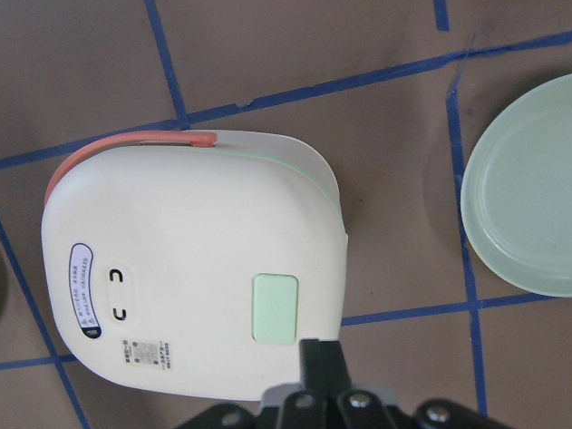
point [364, 118]-point [41, 309] closer to camera: point [364, 118]
point [464, 167]-point [103, 328] closer to camera: point [103, 328]
point [471, 300]-point [196, 160] closer to camera: point [196, 160]
